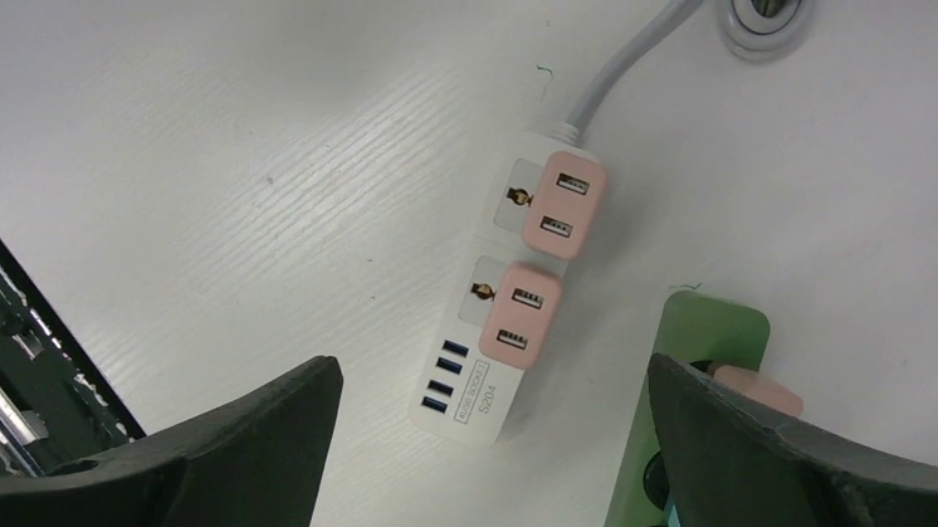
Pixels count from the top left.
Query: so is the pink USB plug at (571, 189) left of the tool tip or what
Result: No
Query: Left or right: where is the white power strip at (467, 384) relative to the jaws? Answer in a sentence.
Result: Measured against the claw, the white power strip at (467, 384) lies left.
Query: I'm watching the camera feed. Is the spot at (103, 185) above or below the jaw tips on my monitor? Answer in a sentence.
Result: In the picture, the spot at (103, 185) is above the jaw tips.
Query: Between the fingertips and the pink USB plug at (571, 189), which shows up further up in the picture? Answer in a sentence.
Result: The pink USB plug at (571, 189) is further up in the picture.
